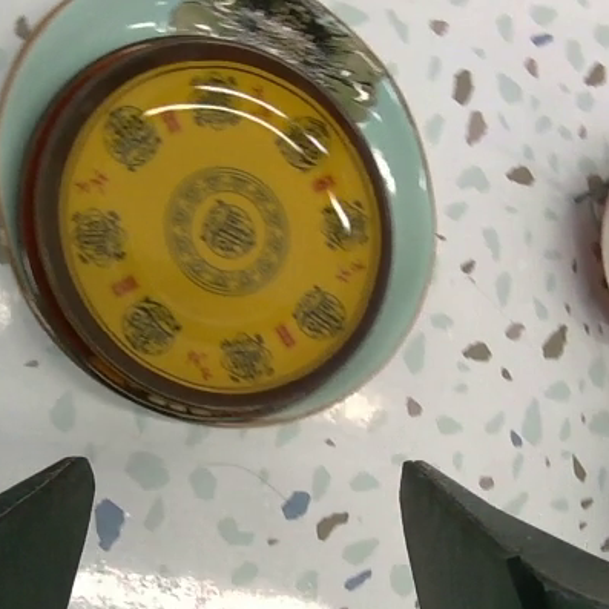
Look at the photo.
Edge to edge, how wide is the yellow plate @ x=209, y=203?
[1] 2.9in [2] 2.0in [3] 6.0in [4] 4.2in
[3] 6.0in
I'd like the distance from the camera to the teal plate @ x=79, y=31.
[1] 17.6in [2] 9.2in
[2] 9.2in
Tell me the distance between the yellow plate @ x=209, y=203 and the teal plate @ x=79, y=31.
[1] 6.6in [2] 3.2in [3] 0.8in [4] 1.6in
[2] 3.2in
